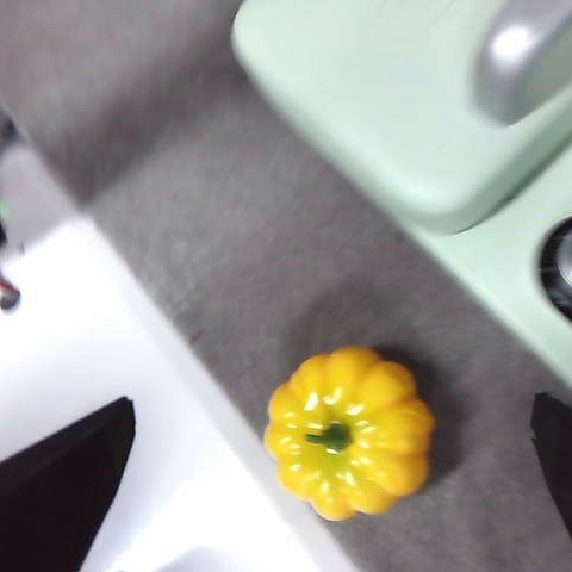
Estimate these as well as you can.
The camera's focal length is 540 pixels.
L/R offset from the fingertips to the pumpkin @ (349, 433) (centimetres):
right: 0.7
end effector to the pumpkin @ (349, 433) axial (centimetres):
10.4
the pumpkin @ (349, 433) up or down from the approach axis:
down
